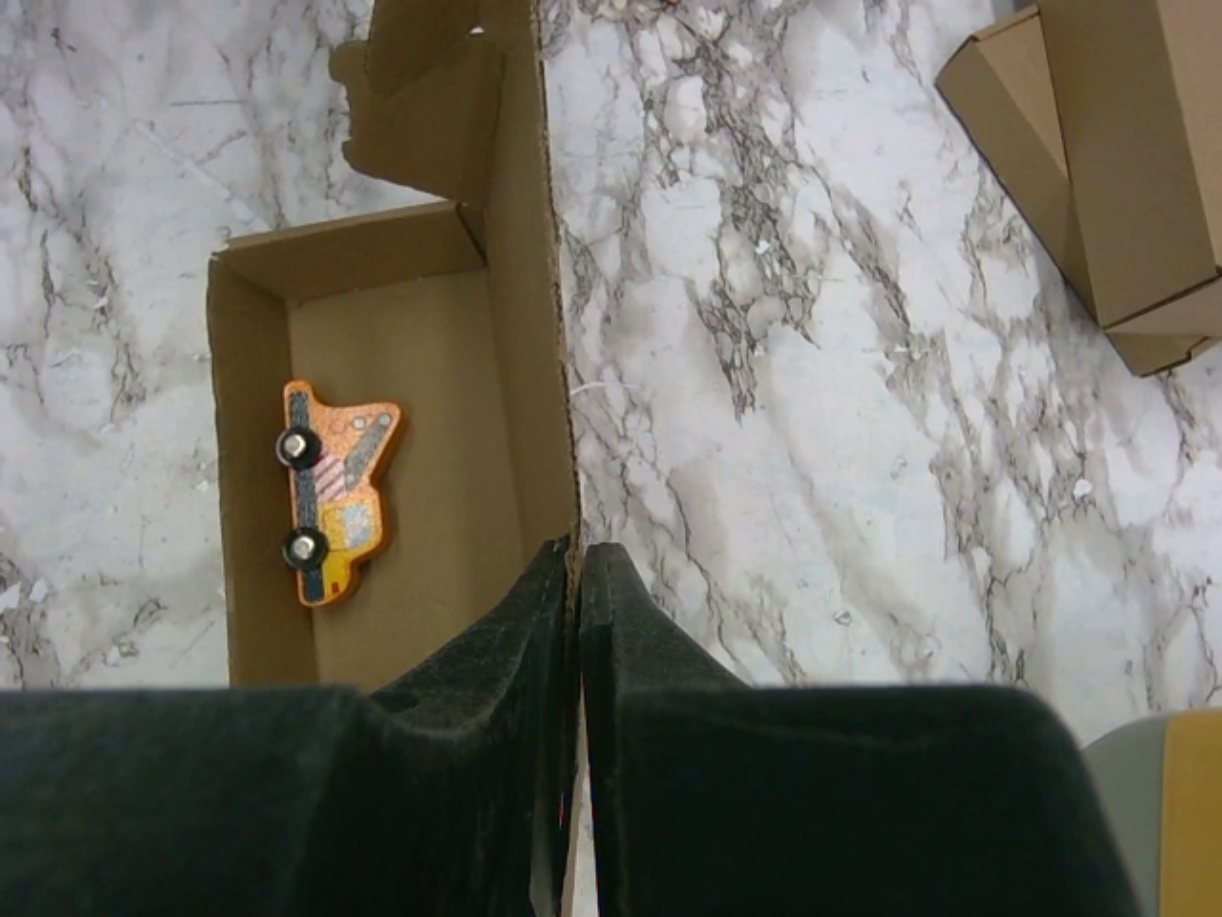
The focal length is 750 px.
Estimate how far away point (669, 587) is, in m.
0.33
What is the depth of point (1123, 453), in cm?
39.1
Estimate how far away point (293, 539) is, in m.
0.28
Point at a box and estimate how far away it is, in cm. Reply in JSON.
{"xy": [417, 306], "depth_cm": 31.8}
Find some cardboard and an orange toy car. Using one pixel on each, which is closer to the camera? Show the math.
Cardboard: at (1135, 65), depth ≈ 34.2 cm
Orange toy car: at (333, 449), depth ≈ 29.0 cm
Compare the depths: 29.0 < 34.2
Answer: orange toy car
